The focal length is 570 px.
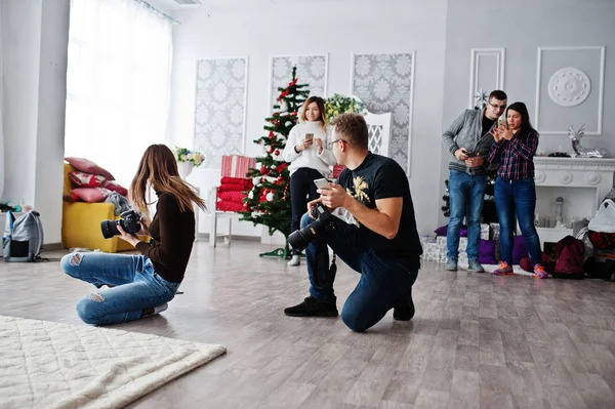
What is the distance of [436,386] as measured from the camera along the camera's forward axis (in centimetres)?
177

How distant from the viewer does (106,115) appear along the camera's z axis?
6504 mm

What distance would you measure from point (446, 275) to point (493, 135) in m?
1.21

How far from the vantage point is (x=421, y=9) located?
698cm

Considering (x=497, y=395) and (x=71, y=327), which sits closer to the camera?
(x=497, y=395)

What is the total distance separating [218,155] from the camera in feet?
25.3

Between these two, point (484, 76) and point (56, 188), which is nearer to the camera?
point (56, 188)

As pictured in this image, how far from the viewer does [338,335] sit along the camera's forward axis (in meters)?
2.38

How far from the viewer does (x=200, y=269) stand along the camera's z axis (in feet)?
14.4

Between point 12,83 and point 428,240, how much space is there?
4.24 meters

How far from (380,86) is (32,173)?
409cm

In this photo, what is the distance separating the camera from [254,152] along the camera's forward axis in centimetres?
757

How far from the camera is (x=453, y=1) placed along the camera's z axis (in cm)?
659

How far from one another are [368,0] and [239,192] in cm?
290

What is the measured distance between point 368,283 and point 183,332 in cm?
80

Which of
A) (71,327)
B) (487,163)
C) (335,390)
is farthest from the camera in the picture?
(487,163)

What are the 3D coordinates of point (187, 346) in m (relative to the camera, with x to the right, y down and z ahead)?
(-0.43, 0.51, 2.05)

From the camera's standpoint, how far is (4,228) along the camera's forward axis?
4695 mm

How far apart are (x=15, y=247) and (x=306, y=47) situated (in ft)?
14.4

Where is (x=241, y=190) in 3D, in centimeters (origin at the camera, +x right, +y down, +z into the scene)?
(-77, -17, 663)

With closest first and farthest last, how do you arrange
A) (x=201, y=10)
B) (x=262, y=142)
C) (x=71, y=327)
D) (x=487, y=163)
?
(x=71, y=327) → (x=487, y=163) → (x=262, y=142) → (x=201, y=10)

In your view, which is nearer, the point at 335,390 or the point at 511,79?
the point at 335,390

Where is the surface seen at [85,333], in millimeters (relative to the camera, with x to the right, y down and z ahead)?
(-842, 490, 2174)
